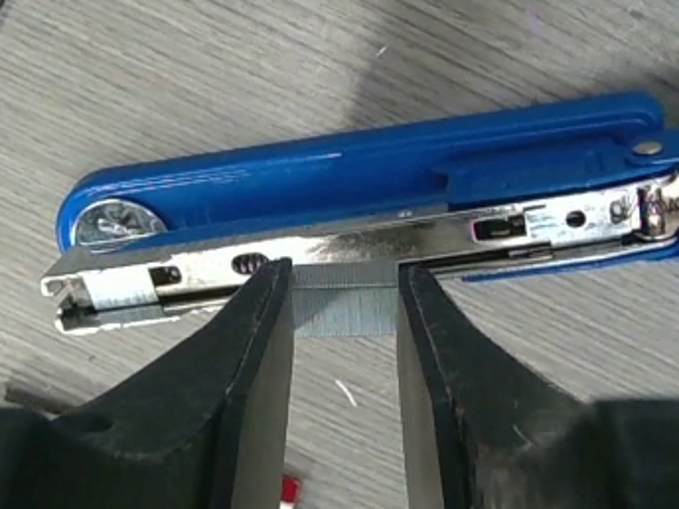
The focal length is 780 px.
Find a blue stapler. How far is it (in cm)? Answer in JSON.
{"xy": [571, 184], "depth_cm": 15.5}
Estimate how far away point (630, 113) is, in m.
0.167
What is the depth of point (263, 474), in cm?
10.1
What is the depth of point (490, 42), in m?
0.173
